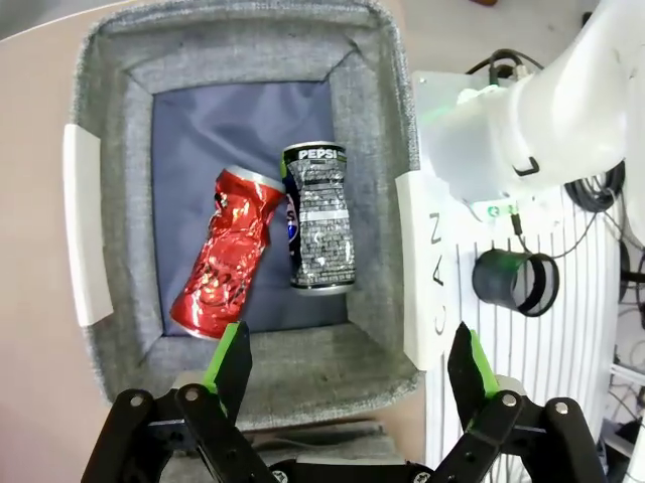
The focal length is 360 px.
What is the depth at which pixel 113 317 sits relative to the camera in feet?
0.741

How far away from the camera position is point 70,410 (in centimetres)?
27.5

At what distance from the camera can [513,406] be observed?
0.089m

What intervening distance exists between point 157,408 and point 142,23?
9.64 inches

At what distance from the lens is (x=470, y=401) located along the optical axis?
0.111 meters

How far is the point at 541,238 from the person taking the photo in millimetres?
421

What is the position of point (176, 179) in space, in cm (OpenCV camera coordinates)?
(-12.5, -6.6, 27.5)

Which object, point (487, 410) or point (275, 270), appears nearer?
point (487, 410)

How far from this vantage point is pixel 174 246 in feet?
0.916

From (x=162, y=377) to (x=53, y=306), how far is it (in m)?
0.148

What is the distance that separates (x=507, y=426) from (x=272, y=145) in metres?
0.265

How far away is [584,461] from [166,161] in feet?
1.040

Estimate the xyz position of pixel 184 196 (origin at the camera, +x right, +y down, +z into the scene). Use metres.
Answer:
(-0.118, -0.052, 0.276)

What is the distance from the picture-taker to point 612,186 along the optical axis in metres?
0.414

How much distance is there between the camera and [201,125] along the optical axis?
0.275m

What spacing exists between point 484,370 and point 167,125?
0.291 m

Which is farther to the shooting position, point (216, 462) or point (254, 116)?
point (254, 116)

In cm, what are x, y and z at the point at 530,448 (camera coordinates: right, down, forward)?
(6.1, 5.7, 8.8)

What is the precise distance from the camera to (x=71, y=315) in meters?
0.278

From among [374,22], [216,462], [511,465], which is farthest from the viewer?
[511,465]

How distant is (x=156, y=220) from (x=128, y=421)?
22.9 cm

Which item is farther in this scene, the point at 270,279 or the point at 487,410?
the point at 270,279

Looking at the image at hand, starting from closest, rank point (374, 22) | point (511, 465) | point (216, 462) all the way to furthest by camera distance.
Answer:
point (216, 462) → point (374, 22) → point (511, 465)
